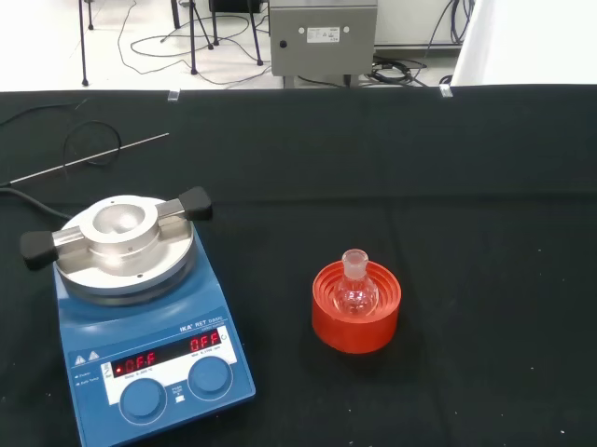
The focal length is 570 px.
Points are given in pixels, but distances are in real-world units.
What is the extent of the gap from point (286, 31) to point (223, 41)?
2.574ft

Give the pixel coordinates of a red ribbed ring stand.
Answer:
(354,335)

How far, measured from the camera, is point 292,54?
2.332 meters

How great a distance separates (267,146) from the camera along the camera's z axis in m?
0.908

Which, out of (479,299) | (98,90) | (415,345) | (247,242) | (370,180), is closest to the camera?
(415,345)

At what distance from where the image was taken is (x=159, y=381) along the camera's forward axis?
53.2cm

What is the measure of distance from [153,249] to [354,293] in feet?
0.698

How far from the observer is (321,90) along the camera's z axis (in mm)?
1055

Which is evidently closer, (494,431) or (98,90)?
(494,431)

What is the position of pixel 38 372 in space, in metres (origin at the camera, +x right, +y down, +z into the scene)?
(-0.266, 0.150, 0.584)

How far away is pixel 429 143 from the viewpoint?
3.014 feet

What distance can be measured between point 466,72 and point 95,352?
1.453 m

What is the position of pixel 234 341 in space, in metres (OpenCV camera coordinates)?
(-0.065, 0.115, 0.559)

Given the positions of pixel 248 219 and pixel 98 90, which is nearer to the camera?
pixel 248 219

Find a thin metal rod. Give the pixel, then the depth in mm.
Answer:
[88, 158], 875 mm

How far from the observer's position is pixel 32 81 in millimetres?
2579

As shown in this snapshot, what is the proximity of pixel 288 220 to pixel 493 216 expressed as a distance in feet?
0.919

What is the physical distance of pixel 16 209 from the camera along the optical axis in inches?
30.82

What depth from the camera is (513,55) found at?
4.915 ft
